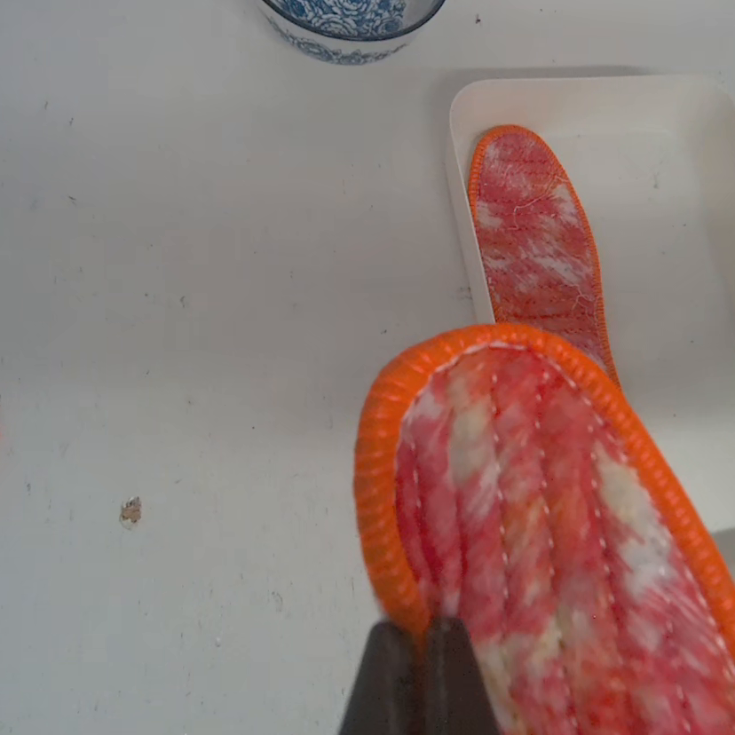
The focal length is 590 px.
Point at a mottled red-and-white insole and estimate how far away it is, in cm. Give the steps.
Location: (527, 210)
Edges: (484, 269), (595, 245)
Size in the image = sqrt((595 - 484)^2 + (269 - 245)^2) = 114 px
True size ≈ 6.9 cm
Distance from the camera = focal length * true size / size in the image = 590 * 6.9 / 114 = 35.7 cm
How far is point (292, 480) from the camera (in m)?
0.298
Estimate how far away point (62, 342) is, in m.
0.300
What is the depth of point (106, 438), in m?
0.290
